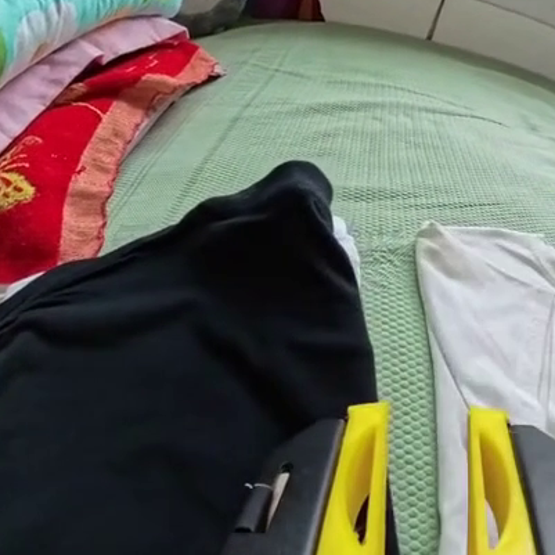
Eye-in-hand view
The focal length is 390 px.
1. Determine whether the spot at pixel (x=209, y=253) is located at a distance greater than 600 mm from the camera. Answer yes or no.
No.
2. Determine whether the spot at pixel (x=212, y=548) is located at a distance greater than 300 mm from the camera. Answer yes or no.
No.
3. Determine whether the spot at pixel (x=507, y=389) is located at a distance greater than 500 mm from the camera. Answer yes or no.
No.
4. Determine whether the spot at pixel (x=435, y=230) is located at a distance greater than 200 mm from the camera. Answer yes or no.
Yes.
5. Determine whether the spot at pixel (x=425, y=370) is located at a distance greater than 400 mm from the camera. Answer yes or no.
No.
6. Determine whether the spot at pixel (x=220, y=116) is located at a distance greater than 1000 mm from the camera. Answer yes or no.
No.
